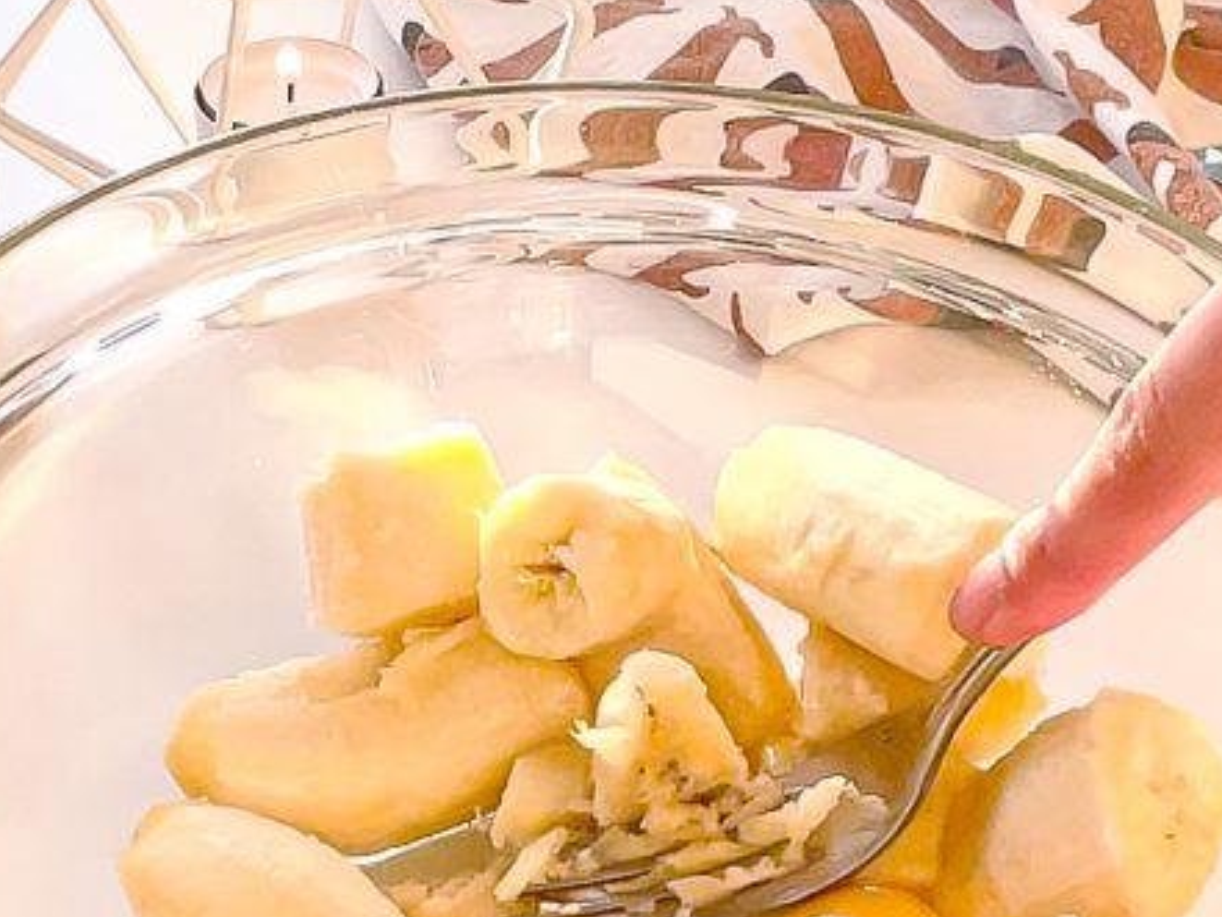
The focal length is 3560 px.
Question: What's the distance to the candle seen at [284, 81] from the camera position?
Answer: 644 mm.

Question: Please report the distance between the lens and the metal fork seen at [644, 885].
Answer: 507 mm.

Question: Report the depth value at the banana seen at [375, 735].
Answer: 516 mm.

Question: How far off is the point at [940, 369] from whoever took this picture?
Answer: 575 mm.

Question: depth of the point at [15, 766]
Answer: 525 mm.

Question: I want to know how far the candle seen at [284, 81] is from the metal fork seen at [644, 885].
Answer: 204 mm.

